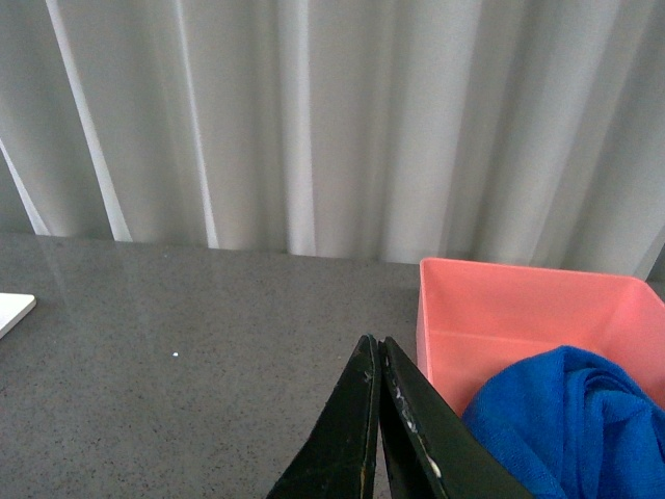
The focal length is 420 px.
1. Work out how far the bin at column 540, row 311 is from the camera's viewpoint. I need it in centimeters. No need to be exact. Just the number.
49
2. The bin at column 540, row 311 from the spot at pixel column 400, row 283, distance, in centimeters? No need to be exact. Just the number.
20
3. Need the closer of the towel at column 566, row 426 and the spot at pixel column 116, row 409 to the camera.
towel at column 566, row 426
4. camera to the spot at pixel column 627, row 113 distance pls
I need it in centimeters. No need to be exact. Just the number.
54
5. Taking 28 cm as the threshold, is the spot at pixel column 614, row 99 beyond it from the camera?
yes
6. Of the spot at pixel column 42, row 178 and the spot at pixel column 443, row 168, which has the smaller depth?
spot at pixel column 443, row 168
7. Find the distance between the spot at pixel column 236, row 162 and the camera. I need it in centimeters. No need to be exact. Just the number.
63
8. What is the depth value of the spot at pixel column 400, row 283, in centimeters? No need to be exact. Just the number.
63
